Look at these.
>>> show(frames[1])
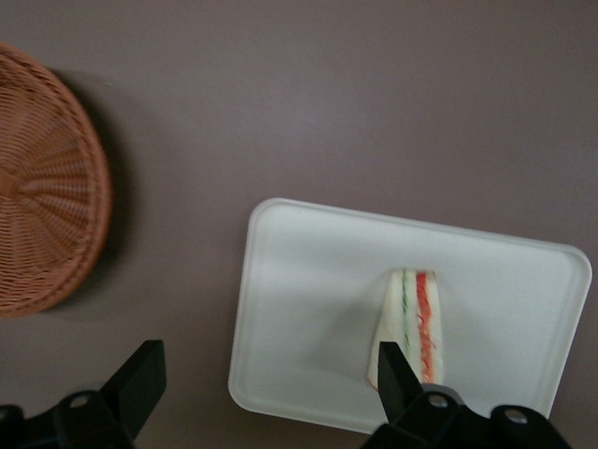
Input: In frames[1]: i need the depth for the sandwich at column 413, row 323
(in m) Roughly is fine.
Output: 0.40 m.
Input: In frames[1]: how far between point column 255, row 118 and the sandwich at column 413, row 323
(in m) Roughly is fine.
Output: 0.28 m.
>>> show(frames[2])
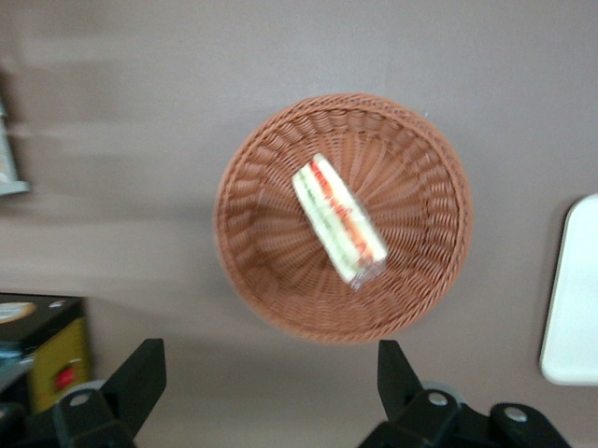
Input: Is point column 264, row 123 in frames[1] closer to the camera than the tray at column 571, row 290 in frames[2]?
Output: Yes.
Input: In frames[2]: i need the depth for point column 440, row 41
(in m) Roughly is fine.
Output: 0.42 m.
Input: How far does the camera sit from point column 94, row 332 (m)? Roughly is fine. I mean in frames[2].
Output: 0.51 m.
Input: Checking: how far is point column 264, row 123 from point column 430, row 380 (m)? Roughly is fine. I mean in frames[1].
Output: 0.34 m.
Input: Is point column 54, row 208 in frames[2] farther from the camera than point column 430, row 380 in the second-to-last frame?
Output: Yes.
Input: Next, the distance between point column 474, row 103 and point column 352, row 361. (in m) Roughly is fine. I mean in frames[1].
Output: 0.32 m.
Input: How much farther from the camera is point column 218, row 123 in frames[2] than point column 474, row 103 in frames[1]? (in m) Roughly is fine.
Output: 0.06 m.
